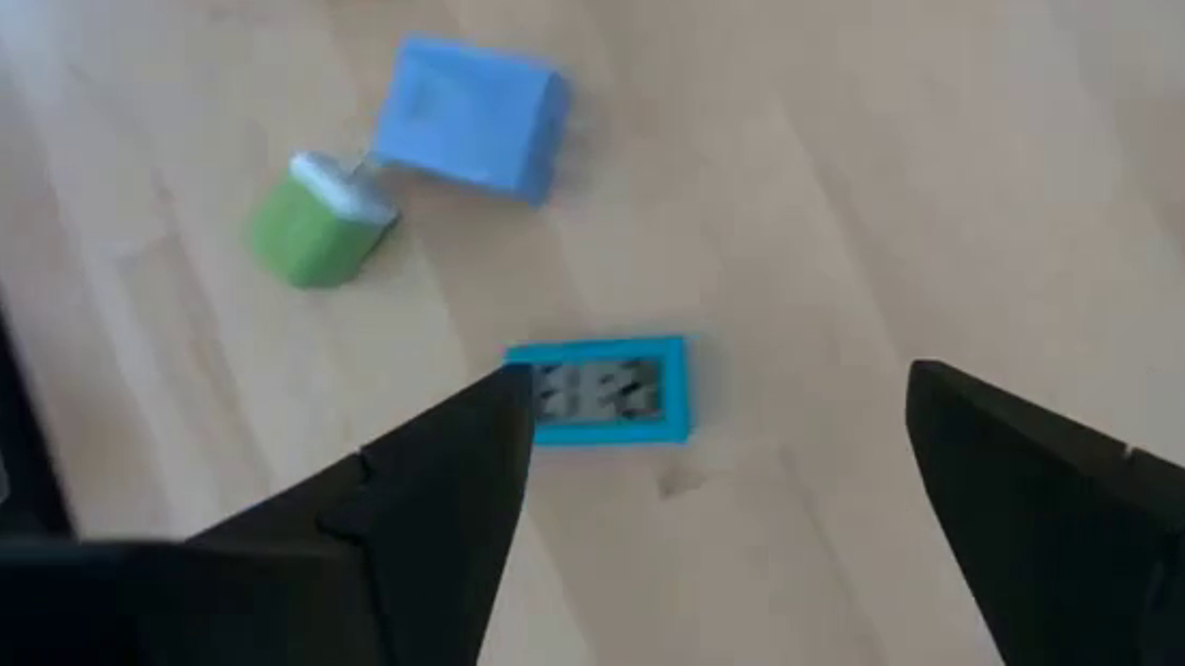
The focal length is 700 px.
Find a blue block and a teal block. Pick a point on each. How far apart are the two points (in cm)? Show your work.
Blue block: pixel (473, 114), depth ≈ 23.4 cm
Teal block: pixel (597, 392), depth ≈ 23.8 cm
Offset across the image ≈ 10.2 cm
Depth offset = 23.8 - 23.4 = 0.4 cm
Straight-line distance = √(offset across the image² + depth offset²) = √(10.2² + 0.4²) = 10.2 cm
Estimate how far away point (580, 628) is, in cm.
24.9
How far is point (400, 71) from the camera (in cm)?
23.9
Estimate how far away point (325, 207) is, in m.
0.235
